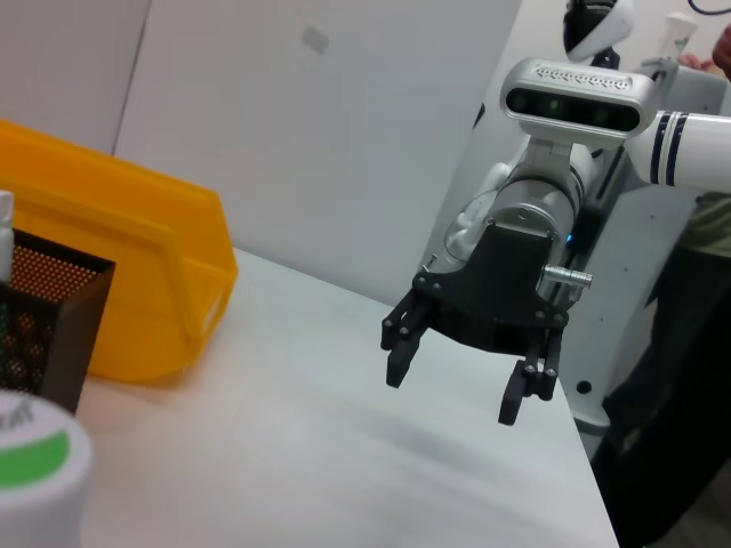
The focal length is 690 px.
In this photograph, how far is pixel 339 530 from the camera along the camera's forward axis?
1.347 feet

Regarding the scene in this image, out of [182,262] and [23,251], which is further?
[182,262]

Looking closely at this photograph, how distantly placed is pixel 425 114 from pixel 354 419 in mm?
400

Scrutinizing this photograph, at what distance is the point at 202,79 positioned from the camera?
812mm

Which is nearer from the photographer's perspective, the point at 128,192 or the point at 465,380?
the point at 128,192

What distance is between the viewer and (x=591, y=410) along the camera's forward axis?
2.02 meters

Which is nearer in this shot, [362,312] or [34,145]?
[34,145]

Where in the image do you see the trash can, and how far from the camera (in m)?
(127,287), 0.448 m

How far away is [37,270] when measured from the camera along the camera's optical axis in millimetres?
386

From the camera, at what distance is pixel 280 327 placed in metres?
0.66

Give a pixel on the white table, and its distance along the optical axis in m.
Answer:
(298, 446), 0.477 m

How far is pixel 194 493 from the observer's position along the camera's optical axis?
1.304 feet

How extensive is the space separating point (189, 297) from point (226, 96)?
17.01 inches

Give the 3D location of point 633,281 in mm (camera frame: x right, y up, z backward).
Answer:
(754, -13, -1922)

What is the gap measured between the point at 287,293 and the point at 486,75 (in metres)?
0.33

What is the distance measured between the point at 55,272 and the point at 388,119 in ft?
1.63

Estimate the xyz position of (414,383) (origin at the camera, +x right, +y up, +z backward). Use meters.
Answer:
(0.052, -0.098, -0.643)

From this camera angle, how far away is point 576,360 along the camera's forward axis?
1990mm

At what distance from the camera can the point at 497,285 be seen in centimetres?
41.9
